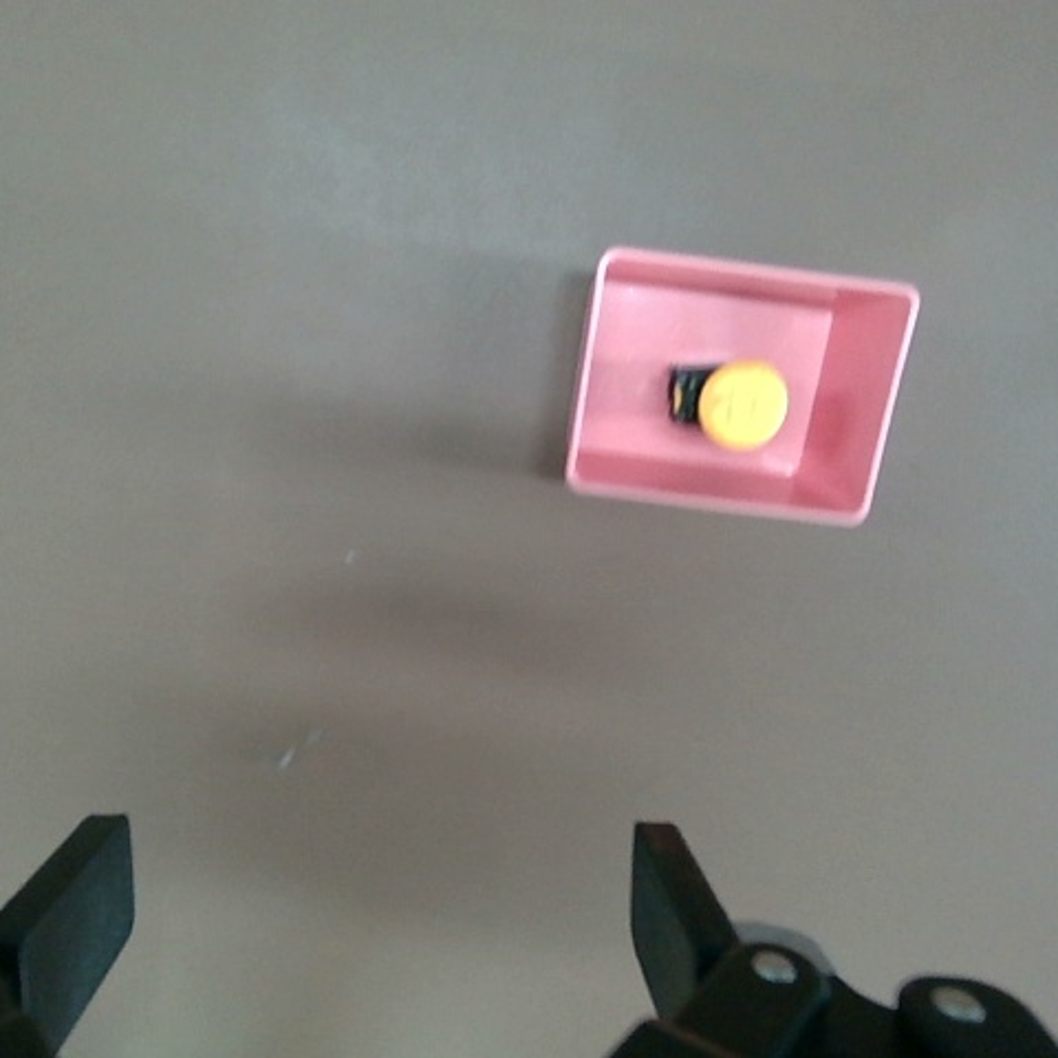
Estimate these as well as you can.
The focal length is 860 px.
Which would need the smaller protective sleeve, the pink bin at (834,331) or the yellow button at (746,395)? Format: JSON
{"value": "the yellow button"}

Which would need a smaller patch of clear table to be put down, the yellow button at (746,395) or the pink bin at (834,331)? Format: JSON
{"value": "the yellow button"}

